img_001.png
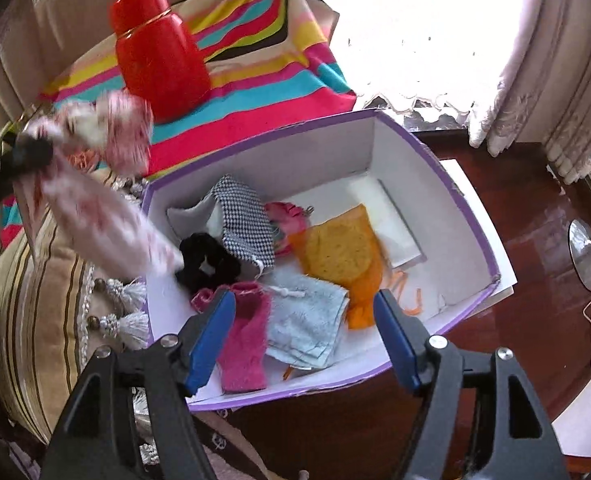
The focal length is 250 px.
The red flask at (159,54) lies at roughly 8.9 in from the camera.
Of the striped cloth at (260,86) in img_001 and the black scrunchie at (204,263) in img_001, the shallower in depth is the black scrunchie.
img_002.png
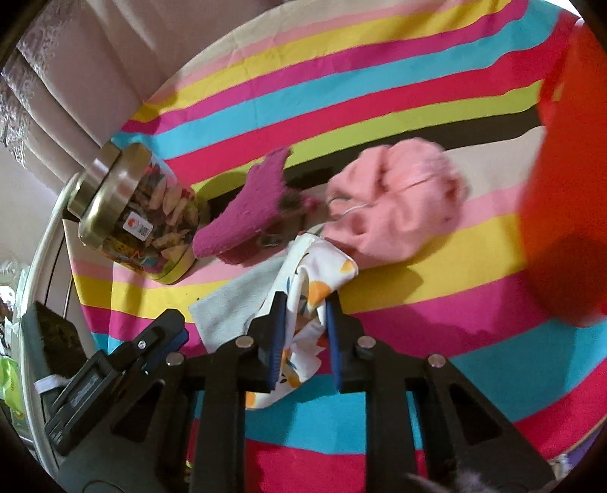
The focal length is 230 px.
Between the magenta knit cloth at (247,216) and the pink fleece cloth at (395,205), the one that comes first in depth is the pink fleece cloth.
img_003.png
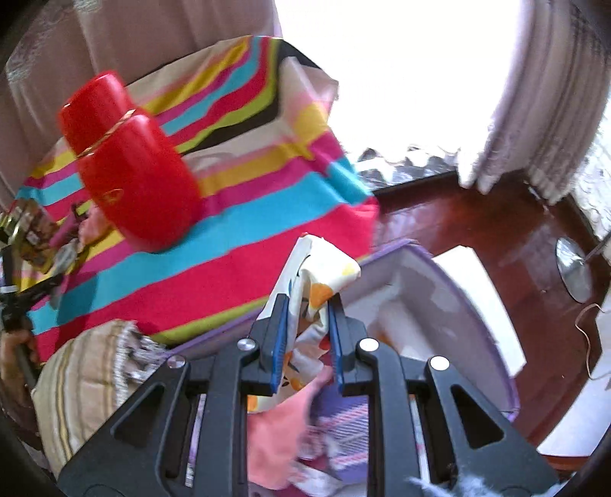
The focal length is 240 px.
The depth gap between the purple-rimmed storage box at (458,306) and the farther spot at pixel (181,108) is 10.5 in.
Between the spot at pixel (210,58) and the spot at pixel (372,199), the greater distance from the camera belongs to the spot at pixel (210,58).
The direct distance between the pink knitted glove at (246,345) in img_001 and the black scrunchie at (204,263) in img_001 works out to 4.2 in.
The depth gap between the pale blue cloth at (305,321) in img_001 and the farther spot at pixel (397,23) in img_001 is 11.9 in.
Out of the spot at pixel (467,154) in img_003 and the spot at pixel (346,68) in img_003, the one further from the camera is the spot at pixel (467,154) in img_003.
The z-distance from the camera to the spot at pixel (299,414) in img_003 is 6.5 in.
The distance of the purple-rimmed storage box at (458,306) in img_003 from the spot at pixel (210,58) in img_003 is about 27.5 in.
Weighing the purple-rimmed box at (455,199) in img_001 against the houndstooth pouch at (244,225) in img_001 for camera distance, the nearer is the purple-rimmed box.
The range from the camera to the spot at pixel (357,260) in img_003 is 9.4 in.
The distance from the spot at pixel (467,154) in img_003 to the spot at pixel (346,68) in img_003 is 26.3 in.
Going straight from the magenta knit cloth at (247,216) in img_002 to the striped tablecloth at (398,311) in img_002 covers 5.2 in.
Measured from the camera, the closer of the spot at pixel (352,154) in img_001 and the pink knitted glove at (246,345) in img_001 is the pink knitted glove at (246,345) in img_001.
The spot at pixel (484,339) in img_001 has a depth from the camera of 26.6 in.
